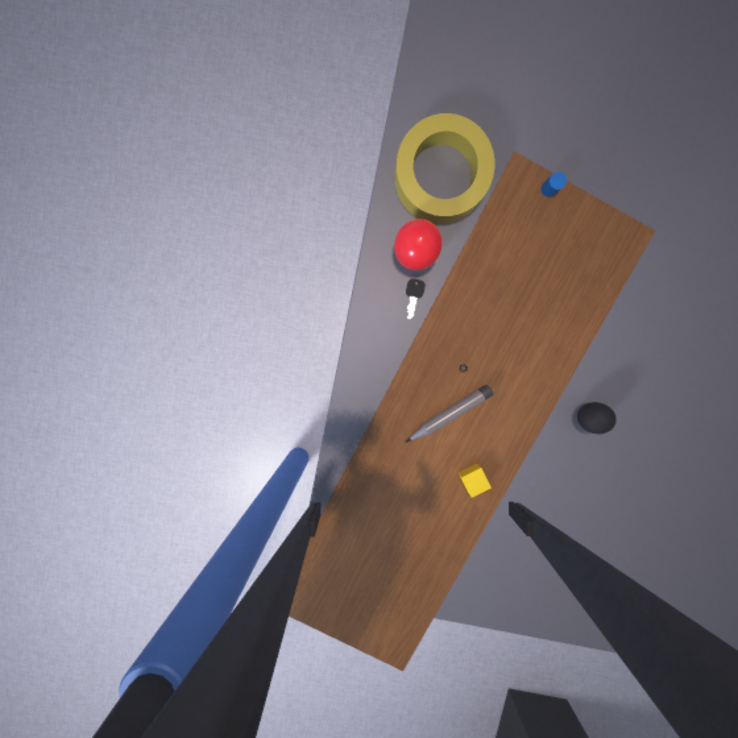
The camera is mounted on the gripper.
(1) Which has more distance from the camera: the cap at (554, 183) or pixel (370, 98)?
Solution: Pixel (370, 98)
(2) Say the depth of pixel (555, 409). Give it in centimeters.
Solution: About 40.3 cm
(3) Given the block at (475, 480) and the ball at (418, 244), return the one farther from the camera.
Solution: The block
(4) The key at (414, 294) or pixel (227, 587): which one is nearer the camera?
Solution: The key at (414, 294)
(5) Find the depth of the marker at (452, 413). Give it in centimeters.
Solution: About 38.5 cm
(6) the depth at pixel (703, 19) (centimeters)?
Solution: About 36.9 cm
